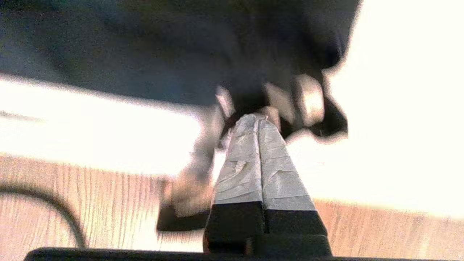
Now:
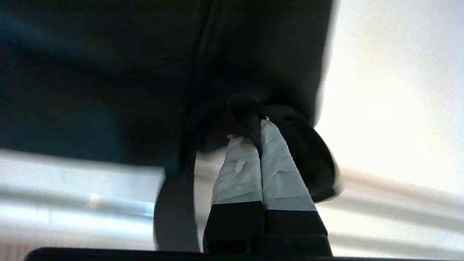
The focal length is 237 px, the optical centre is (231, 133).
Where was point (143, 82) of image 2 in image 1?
[165, 21]
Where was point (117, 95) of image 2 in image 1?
[143, 35]
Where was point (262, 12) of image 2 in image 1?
out of view
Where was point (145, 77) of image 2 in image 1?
[166, 16]
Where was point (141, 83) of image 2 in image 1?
[164, 22]
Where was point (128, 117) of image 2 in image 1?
[155, 57]
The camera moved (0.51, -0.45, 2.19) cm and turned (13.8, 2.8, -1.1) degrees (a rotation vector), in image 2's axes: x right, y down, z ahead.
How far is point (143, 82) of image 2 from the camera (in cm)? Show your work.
In image 1: (165, 21)
Lens distortion: small
With the camera's turn undone = (165, 21) rotated by (-13.8, -2.8, 1.1) degrees = (160, 83)
Shift in x = 160 − 143 = 17 px
Pixels from centre = 160 − 231 = -71 px
Depth = (focal length × move right − pixels from centre × move ahead) ÷ shift = (237 × 0.51 − (-71) × 2.19) ÷ 17 = (120.87 − (-155.49)) ÷ 17 = 276.36 ÷ 17 = 16.3 cm
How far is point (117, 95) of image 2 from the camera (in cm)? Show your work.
In image 1: (143, 35)
Lens distortion: small
With the camera's turn undone = (143, 35) rotated by (-13.8, -2.8, 1.1) degrees = (137, 94)
Shift in x = 137 − 117 = 20 px
Pixels from centre = 137 − 231 = -94 px
Depth = (focal length × move right − pixels from centre × move ahead) ÷ shift = (237 × 0.51 − (-94) × 2.19) ÷ 20 = (120.87 − (-205.86)) ÷ 20 = 326.73 ÷ 20 = 16.3 cm
